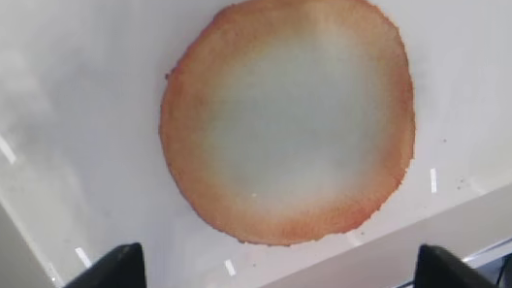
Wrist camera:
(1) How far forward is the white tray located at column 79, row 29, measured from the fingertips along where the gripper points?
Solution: 0.052 m
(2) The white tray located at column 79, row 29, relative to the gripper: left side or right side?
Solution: Left
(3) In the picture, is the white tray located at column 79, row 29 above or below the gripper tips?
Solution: Above
